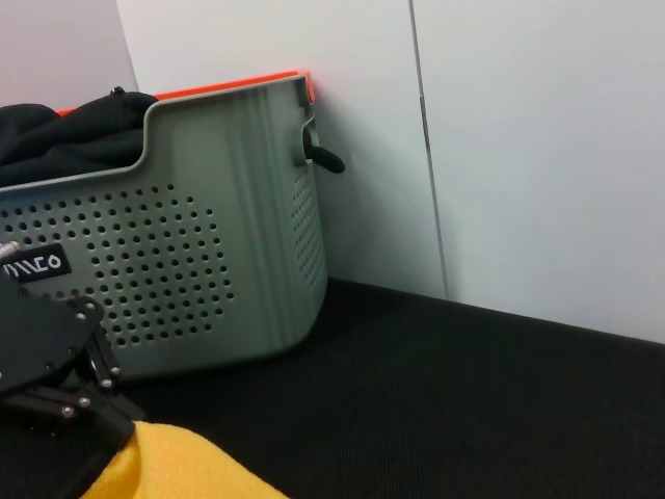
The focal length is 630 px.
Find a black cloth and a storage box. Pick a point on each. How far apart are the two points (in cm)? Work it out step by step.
Black cloth: at (62, 131), depth ≈ 41.9 cm
Storage box: at (208, 260), depth ≈ 42.3 cm
Offset across the image ≈ 12.7 cm
Depth offset = 42.3 - 41.9 = 0.4 cm
Total distance = √(offset across the image² + depth offset²) = √(12.7² + 0.4²) = 12.7 cm
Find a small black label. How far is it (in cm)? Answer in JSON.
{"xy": [32, 266], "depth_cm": 42.2}
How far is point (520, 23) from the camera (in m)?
0.401
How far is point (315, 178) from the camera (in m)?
0.588
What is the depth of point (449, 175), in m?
0.481
